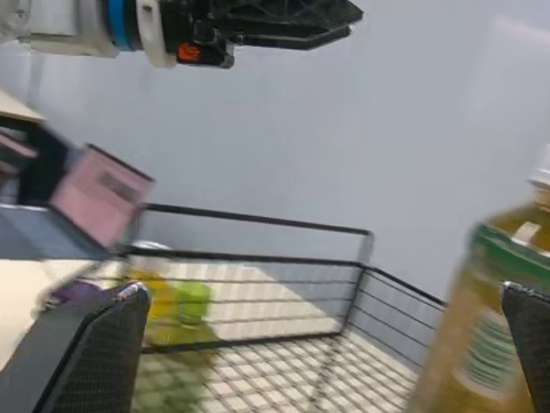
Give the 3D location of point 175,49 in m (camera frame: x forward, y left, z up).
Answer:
(0.328, 0.061, 0.095)

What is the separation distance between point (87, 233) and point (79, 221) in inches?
1.70

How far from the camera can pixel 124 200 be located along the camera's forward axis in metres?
1.068

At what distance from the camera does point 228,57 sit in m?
0.335

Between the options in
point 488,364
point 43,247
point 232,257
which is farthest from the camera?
point 43,247

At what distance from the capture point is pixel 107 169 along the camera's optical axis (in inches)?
44.60

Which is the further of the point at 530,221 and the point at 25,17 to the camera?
the point at 25,17

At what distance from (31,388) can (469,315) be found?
0.564 feet

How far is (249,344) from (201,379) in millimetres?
57

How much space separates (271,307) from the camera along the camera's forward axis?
0.671 m

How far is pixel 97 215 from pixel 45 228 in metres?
0.108

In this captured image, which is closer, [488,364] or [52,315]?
[52,315]

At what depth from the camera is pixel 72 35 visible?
0.329m

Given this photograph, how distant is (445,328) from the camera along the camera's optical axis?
20.9 centimetres

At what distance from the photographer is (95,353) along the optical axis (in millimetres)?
73

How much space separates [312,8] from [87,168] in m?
0.967

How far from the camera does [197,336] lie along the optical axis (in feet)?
1.072

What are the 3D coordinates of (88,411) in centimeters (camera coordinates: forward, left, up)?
(7.0, 2.6, -2.8)

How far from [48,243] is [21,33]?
0.768 metres

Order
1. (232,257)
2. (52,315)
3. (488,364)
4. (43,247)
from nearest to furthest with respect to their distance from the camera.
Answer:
(52,315) < (488,364) < (232,257) < (43,247)

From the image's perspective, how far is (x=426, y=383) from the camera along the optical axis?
0.683ft

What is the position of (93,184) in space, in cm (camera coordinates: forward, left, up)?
(113.1, 38.6, 4.4)

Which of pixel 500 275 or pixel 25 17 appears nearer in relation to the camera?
pixel 500 275
